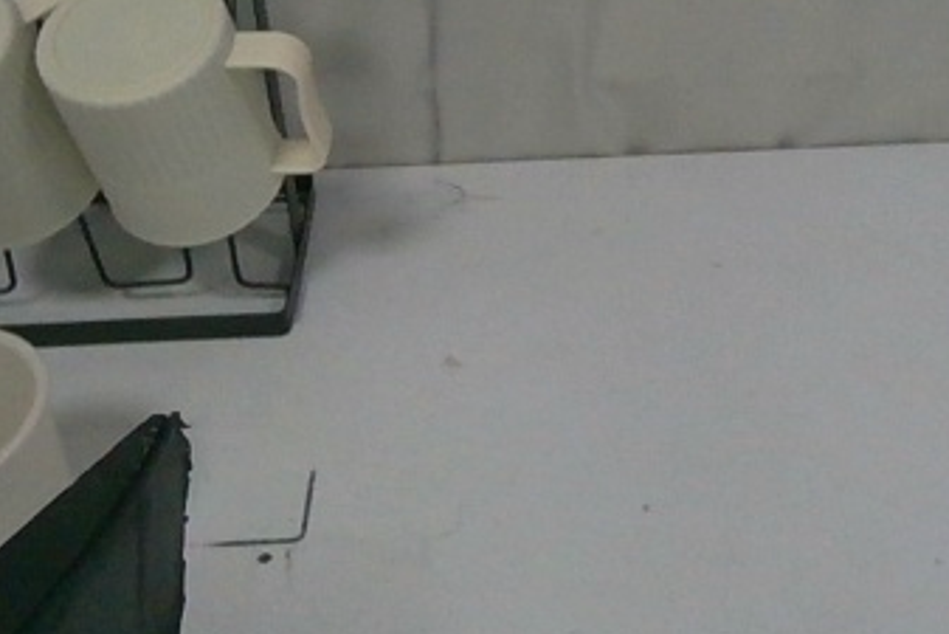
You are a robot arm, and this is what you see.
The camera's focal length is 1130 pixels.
Operator: the cup near (147,69) less than 830 millimeters from the end effector fingertips
Robot: yep
